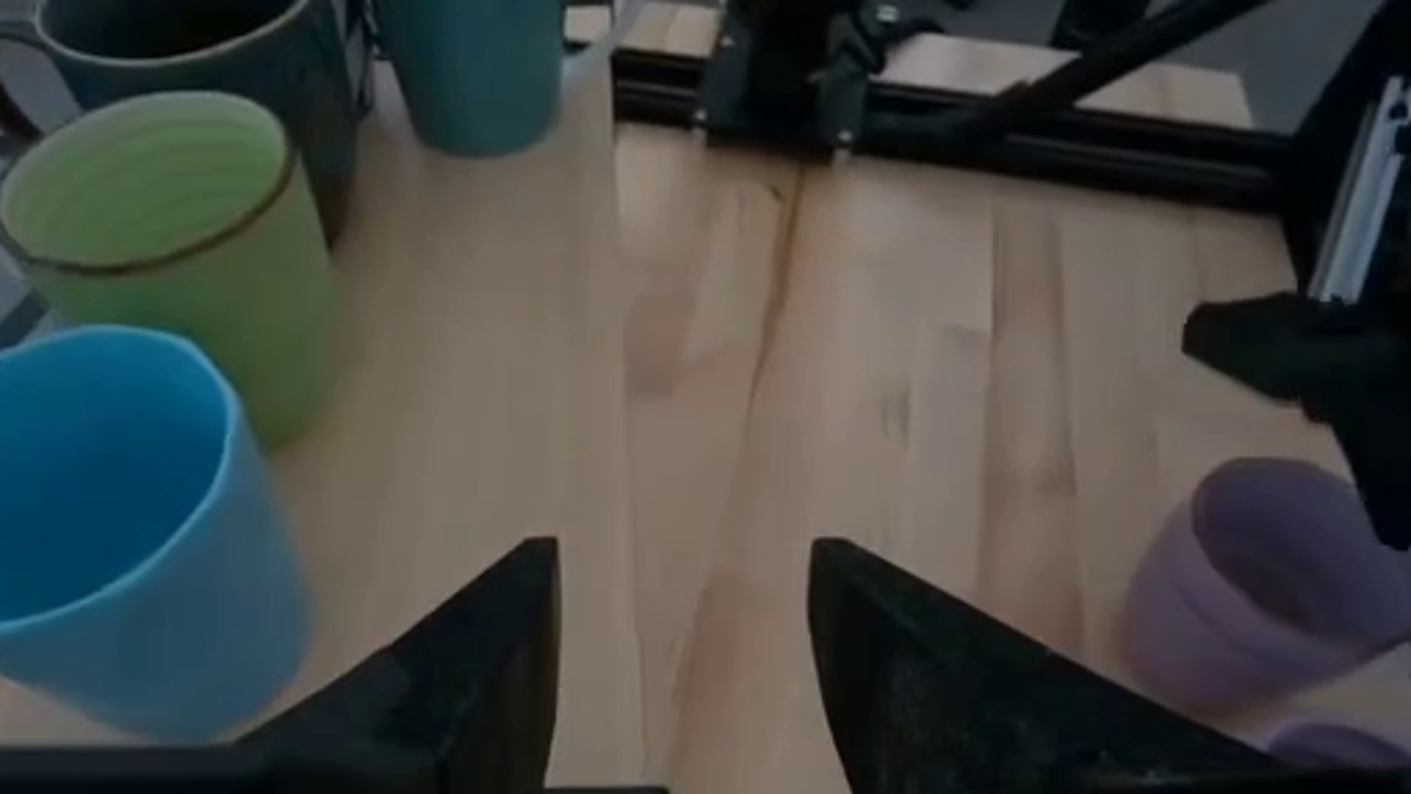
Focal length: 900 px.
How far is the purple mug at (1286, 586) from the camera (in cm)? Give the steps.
Real size ~ 9.4 cm
Endpoints: (1263, 460), (1305, 686)
Apparent size = sqrt((1305 - 1263)**2 + (686 - 460)**2) = 230 px
Depth = focal length * real size / apparent size = 900 * 9.4 / 230 = 36.8 cm
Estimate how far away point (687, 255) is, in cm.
60.1
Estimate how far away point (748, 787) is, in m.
0.393
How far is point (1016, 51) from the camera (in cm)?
74.4
